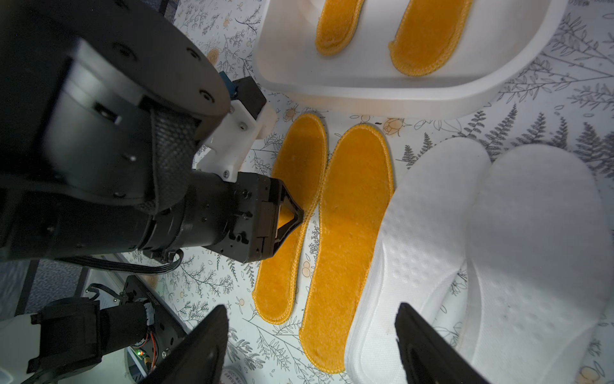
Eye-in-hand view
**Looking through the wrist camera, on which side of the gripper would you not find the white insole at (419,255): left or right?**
left

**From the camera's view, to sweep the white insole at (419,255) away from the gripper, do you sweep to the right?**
yes

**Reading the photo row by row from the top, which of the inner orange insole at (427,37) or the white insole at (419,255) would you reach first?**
the inner orange insole

